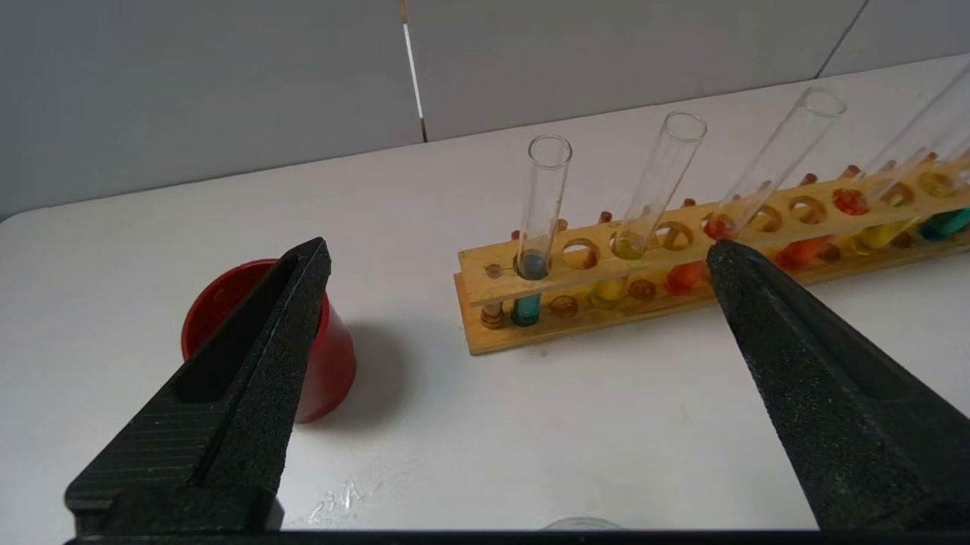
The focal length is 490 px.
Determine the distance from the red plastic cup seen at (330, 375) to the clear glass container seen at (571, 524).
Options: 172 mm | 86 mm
172 mm
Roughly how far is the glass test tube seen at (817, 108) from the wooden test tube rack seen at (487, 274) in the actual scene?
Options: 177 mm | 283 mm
177 mm
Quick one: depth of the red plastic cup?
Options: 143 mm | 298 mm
298 mm
